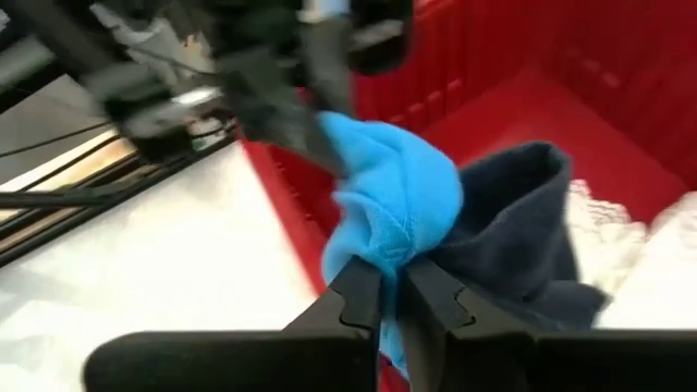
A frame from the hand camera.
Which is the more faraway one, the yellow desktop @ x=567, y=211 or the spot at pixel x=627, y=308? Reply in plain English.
No yellow desktop in view, so I can't say.
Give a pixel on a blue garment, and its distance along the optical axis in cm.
x=392, y=201, 9.6 centimeters
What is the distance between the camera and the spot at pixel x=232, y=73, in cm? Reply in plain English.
The distance between the lens and the spot at pixel x=232, y=73 is 18.0 centimeters.
